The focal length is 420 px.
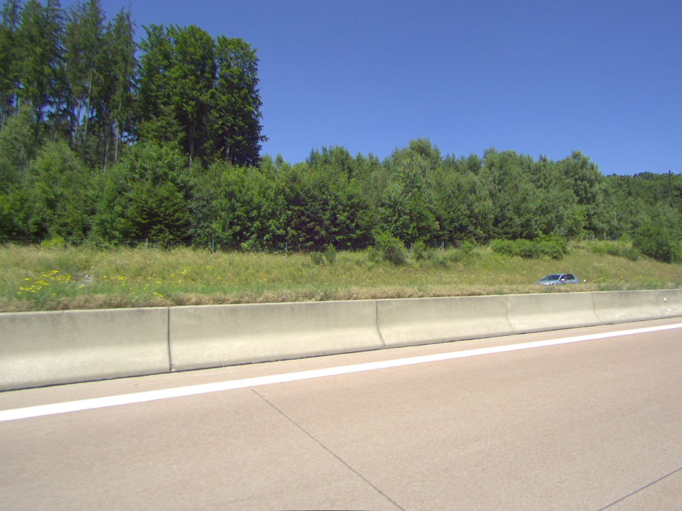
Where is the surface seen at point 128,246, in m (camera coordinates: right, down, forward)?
(-17.45, -0.70, 33.89)

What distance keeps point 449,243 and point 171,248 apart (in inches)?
1447

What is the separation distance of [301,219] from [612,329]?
33.4 m

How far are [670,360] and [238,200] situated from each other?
35.6 metres

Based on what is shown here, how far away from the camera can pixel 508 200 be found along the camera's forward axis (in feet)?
214

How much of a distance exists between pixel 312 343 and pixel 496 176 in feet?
234

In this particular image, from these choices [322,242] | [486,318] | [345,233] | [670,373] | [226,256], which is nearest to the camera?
[670,373]

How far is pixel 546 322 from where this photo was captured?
32.5 ft

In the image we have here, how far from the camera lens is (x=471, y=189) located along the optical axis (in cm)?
5901

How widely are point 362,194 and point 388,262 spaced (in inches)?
709

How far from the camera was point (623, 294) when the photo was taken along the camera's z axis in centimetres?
1215

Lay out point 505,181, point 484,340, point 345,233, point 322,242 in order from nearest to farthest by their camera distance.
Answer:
point 484,340 < point 322,242 < point 345,233 < point 505,181

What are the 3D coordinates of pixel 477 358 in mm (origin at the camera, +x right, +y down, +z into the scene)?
(2089, 1523, 6509)

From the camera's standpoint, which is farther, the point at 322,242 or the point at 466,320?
the point at 322,242

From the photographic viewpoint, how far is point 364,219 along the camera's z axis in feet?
151

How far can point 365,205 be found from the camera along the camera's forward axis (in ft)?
154

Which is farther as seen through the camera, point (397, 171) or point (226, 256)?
point (397, 171)

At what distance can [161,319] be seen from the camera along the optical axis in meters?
5.61

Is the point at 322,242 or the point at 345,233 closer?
the point at 322,242

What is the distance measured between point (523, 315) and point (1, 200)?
3628cm

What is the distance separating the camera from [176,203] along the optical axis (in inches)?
1413

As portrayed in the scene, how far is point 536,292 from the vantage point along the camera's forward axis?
10082mm

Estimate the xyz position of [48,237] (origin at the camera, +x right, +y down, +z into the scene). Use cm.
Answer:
(-2317, -139, 3269)
